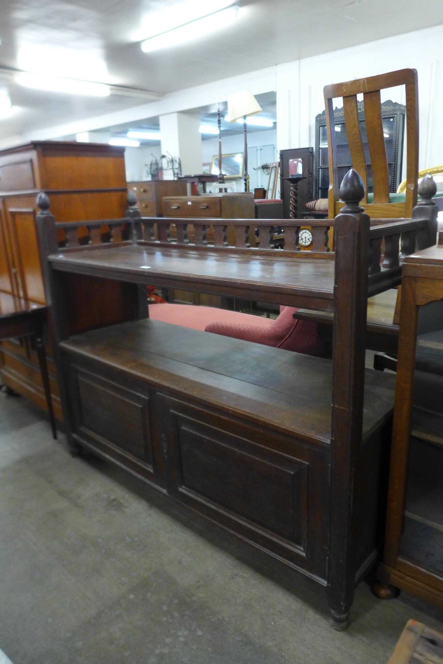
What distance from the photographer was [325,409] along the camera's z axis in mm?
1424

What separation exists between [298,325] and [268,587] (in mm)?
1064

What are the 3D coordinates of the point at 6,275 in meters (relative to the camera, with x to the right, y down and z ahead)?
(-1.31, -0.34, 2.81)

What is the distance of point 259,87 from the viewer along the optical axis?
6426mm

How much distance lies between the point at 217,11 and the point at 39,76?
3241 mm

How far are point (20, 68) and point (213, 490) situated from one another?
21.3 feet

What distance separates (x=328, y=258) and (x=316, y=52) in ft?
16.7

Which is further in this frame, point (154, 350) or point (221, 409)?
point (154, 350)

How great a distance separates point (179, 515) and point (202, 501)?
12.4 inches

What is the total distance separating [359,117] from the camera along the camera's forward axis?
5.57 m

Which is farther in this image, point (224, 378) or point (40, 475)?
point (40, 475)

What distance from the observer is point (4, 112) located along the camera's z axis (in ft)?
29.7

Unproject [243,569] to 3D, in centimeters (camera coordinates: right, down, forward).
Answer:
(8, 85, 164)

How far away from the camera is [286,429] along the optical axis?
132 cm

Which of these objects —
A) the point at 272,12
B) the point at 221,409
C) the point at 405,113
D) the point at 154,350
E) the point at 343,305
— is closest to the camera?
the point at 343,305

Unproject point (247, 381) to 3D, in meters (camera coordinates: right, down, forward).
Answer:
(0.10, 0.18, 1.69)

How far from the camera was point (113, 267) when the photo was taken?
5.83ft

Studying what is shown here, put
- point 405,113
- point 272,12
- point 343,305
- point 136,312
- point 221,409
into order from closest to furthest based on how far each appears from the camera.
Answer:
point 343,305 → point 221,409 → point 136,312 → point 272,12 → point 405,113

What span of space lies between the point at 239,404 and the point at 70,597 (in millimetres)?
877

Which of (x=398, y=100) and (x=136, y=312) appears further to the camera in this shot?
(x=398, y=100)

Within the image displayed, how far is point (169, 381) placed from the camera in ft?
5.63

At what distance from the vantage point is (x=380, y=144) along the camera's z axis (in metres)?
2.01

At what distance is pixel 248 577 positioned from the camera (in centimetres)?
161
